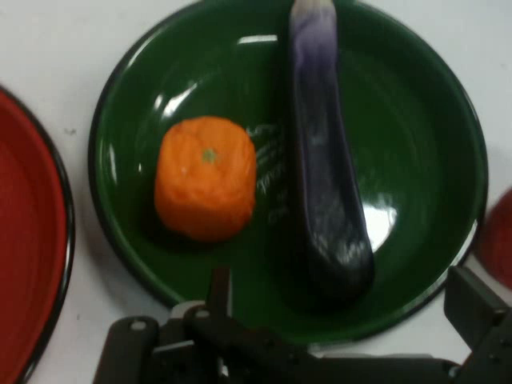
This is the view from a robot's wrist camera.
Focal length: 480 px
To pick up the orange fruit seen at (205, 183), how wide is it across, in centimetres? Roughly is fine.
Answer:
5 centimetres
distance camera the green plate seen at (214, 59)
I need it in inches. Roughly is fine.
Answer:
12 inches
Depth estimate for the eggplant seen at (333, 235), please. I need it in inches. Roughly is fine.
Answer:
10 inches
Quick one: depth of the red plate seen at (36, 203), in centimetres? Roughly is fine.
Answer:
27 centimetres
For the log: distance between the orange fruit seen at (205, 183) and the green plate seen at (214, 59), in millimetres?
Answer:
113 millimetres
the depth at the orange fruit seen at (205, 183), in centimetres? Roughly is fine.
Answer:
24 centimetres
